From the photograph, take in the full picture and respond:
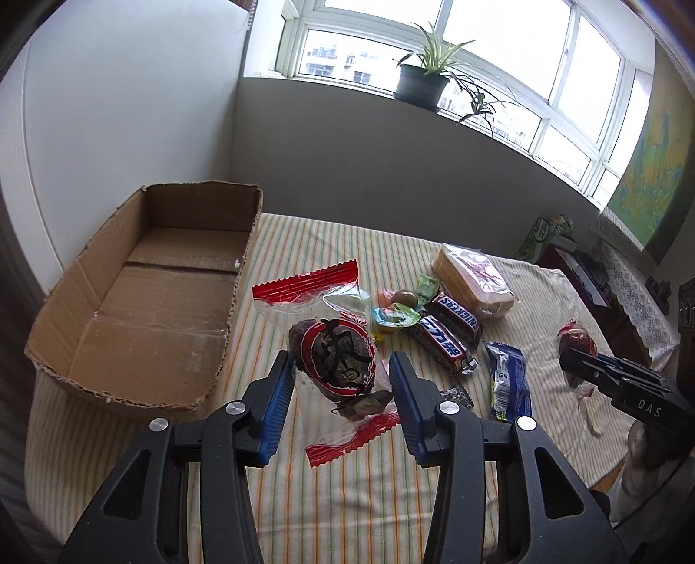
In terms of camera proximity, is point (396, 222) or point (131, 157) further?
point (396, 222)

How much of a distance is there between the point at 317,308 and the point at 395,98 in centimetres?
73.3

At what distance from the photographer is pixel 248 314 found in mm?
235

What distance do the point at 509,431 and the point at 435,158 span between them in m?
0.791

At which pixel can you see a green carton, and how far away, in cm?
[543, 232], 79.5 cm

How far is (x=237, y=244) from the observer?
0.294m

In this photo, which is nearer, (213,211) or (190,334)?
(190,334)

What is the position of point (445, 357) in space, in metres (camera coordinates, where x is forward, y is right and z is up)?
(0.232, 0.097, -0.065)

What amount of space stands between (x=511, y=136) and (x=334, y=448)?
74.06 inches

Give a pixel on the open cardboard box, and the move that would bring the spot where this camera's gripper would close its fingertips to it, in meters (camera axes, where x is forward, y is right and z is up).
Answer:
[143, 304], offset (0.075, -0.191, 0.020)

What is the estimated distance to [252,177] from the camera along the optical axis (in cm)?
71.6

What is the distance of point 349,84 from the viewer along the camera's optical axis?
3.558ft

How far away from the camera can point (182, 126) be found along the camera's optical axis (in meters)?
0.352

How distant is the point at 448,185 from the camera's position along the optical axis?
74.9 cm

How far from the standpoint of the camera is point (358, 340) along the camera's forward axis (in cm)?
10.8

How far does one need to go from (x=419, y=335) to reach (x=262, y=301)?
0.590 ft

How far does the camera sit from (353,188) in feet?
2.487

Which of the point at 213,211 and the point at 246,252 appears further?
the point at 213,211

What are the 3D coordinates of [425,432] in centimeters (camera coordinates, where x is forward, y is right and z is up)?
(6.8, 2.5, -4.2)
